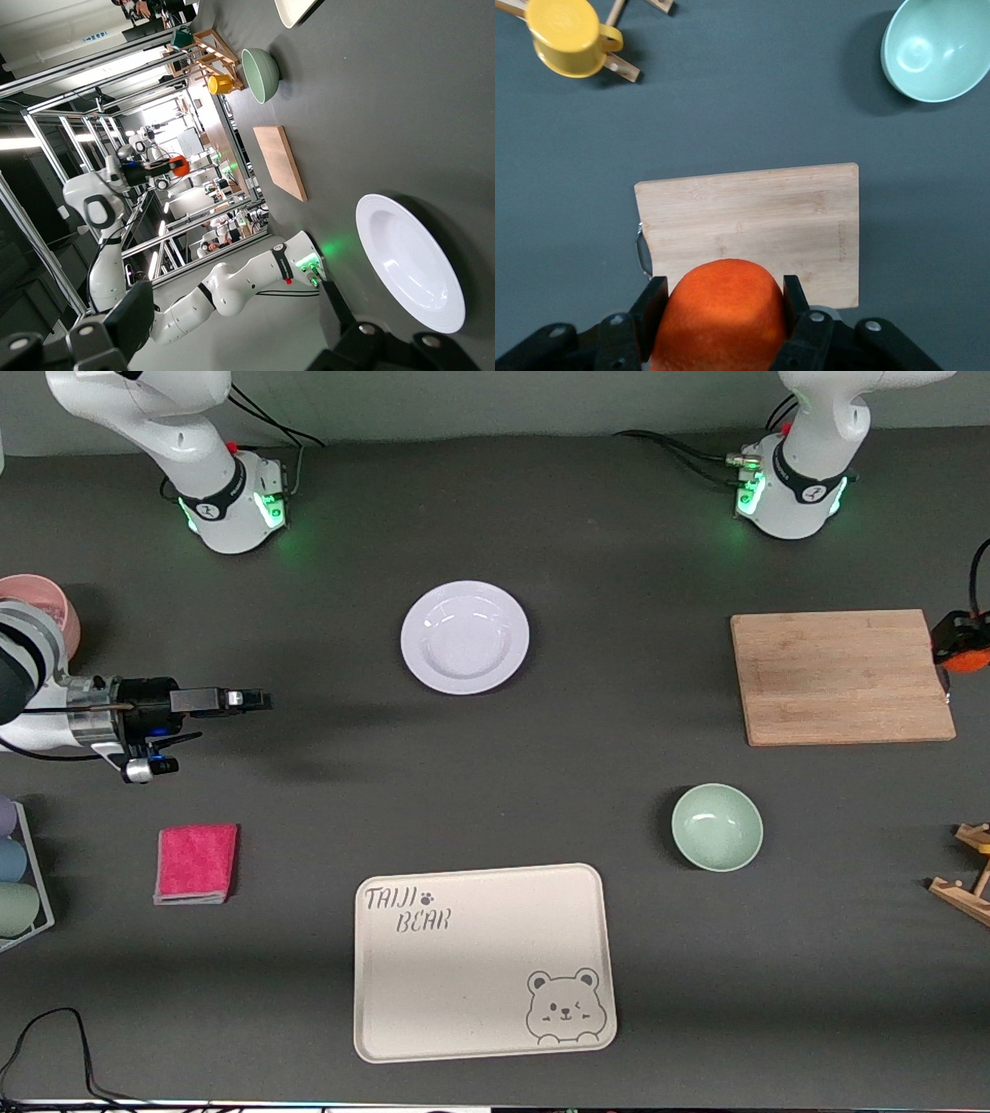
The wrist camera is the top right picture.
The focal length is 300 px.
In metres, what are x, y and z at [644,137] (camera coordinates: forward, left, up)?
(0.441, 0.149, 0.075)

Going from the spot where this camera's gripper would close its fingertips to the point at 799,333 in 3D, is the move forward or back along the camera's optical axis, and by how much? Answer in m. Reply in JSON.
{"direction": "back", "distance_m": 0.063}

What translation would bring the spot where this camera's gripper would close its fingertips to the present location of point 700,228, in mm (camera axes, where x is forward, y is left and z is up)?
(296, 58, 1)

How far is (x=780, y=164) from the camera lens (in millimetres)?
448

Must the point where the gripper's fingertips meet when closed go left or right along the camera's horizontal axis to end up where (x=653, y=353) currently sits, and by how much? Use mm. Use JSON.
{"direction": "left", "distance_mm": 27}

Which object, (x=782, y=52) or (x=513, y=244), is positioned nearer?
(x=782, y=52)

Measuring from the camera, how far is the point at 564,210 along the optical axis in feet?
1.544

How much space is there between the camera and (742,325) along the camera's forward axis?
11.6cm

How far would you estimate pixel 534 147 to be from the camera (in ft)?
1.466

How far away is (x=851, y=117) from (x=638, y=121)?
12.15 inches

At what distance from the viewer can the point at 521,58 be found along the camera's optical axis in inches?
16.38

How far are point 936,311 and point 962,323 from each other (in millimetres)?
53

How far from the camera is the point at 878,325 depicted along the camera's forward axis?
4.07 inches

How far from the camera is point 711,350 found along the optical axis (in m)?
0.110

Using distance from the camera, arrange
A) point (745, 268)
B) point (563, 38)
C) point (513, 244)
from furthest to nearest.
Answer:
point (513, 244) > point (563, 38) > point (745, 268)

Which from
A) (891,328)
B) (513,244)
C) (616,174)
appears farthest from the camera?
(513,244)

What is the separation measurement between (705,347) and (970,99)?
0.492m

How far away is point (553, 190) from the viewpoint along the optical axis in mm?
463

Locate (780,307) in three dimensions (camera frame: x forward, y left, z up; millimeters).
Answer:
(138, -17, -55)

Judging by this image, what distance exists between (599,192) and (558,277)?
17.3cm

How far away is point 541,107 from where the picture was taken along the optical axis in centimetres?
43.2

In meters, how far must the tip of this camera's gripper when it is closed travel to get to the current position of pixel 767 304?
0.043

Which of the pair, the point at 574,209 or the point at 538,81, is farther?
the point at 574,209

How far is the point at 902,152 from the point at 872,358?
409 millimetres

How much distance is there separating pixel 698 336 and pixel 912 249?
467mm

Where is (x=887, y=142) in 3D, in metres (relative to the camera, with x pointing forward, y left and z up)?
(0.437, -0.209, 0.067)

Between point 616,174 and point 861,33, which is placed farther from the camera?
point 616,174
